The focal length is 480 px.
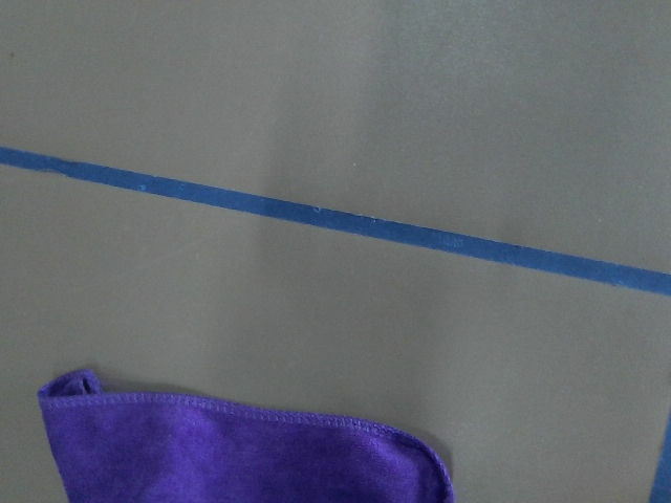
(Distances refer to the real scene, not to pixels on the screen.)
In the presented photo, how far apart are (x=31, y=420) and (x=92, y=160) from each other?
156mm

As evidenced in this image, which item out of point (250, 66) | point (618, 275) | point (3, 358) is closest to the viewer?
point (618, 275)

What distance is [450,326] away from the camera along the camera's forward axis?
0.804 feet

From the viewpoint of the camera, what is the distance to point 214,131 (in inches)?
10.21

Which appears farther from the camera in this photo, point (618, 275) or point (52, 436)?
point (52, 436)

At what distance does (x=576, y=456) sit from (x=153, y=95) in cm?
28.7

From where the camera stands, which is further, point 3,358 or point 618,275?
point 3,358

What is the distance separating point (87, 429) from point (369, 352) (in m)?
0.16

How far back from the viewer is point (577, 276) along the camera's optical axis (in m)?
0.23

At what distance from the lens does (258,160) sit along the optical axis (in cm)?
25.6

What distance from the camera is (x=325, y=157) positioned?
0.25 meters

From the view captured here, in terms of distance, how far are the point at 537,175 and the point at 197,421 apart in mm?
217

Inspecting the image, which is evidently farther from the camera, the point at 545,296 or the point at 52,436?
the point at 52,436

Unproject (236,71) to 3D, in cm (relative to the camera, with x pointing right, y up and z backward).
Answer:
(-5.3, 9.4, -25.7)

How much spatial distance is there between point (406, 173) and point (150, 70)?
5.89 inches

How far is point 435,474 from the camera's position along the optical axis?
0.801 ft

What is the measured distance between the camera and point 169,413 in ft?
0.85

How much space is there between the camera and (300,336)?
25.6cm

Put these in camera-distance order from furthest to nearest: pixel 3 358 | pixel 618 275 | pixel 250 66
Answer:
pixel 3 358 → pixel 250 66 → pixel 618 275

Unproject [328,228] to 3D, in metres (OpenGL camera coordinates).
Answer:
(-0.004, 0.011, -0.252)

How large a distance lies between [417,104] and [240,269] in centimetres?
12.6

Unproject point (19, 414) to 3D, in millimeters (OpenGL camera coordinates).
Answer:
(-186, -97, -283)

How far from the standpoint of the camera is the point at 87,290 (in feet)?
0.90
